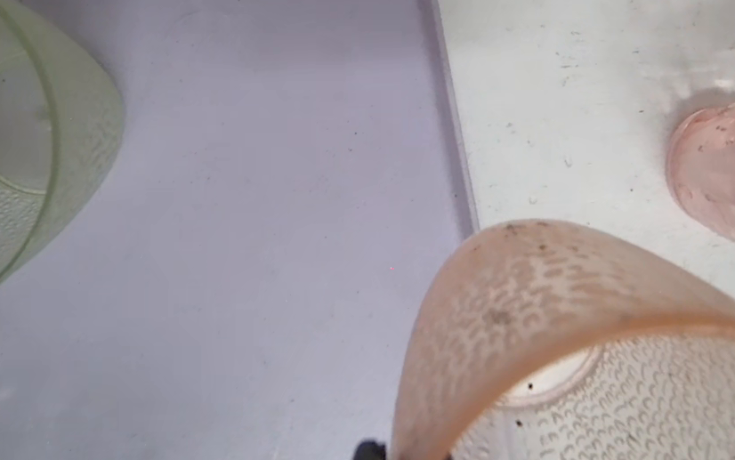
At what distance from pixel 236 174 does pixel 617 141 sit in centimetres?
18.0

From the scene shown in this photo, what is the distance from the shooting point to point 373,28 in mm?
251

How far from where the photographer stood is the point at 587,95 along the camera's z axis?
276 millimetres

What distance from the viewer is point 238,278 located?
10.35 inches

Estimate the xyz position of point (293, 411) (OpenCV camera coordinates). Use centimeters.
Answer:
(-3.1, 7.1, 27.8)

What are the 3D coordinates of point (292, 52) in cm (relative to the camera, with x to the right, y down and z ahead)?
(-3.2, -7.1, 24.8)

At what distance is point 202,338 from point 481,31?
0.570 ft

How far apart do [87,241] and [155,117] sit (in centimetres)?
5.3

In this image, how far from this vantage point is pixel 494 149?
27.3cm

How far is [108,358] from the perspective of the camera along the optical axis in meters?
0.26

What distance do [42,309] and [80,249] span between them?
0.03 m

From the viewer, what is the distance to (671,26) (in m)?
0.28

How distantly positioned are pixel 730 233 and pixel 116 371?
0.870 feet

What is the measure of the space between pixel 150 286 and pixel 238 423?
2.62 inches

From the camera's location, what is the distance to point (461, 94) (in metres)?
0.27

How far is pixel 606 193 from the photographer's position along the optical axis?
0.29 meters

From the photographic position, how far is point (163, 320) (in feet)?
0.86

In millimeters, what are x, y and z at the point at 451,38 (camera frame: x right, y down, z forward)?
(38, -81, 260)
